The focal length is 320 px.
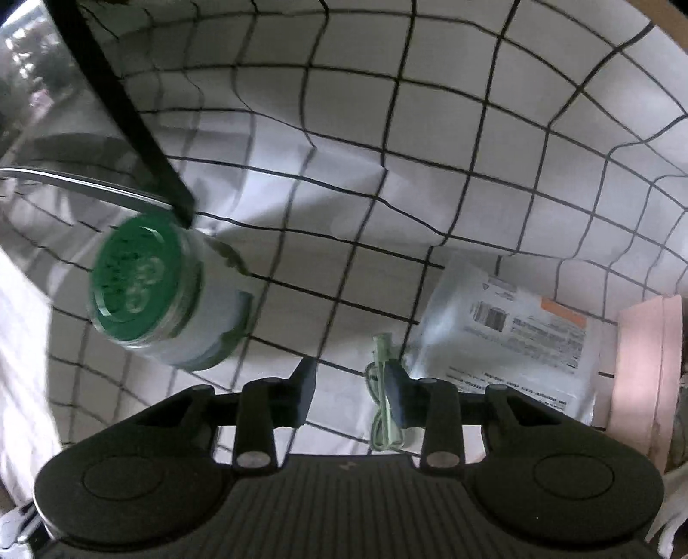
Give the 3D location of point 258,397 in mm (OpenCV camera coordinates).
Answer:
(-25, 30, 85)

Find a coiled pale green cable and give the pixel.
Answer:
[380,400]

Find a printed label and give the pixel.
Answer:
(511, 339)

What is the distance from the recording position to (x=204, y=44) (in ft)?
0.49

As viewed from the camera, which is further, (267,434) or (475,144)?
(475,144)

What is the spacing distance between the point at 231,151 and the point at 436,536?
0.23m

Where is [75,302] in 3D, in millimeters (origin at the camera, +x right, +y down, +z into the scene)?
(-205, 9, 178)

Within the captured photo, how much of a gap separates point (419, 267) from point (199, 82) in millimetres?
196

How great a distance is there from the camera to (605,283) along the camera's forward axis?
18.3cm

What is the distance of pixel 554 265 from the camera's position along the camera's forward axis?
0.18 meters

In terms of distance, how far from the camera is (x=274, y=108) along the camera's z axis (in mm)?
171

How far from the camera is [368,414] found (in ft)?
0.60

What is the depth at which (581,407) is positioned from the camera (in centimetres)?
15.6

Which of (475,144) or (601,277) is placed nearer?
(475,144)

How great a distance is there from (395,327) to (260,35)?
0.20 m

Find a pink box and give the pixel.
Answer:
(645, 378)

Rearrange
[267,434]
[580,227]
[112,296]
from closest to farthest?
[267,434]
[112,296]
[580,227]

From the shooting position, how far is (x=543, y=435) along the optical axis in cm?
5.7

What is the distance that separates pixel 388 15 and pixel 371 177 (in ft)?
0.32

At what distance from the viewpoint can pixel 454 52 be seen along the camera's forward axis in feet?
0.40
